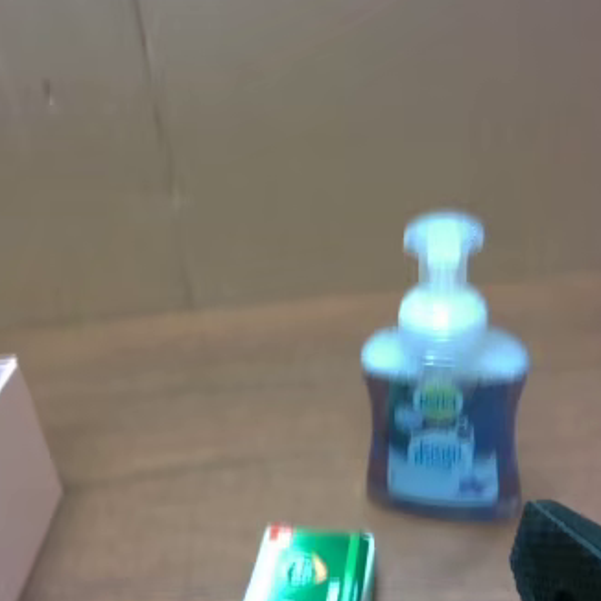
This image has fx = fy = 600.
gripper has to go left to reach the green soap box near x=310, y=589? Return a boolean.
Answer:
false
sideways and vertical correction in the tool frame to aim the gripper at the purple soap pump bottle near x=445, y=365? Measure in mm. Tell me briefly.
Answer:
You'd move 104 millimeters right and 66 millimeters down.
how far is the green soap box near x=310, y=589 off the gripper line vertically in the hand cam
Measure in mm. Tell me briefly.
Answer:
Go 149 millimeters down.
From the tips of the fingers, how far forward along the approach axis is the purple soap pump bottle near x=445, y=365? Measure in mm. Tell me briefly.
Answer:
About 174 millimeters along the axis.
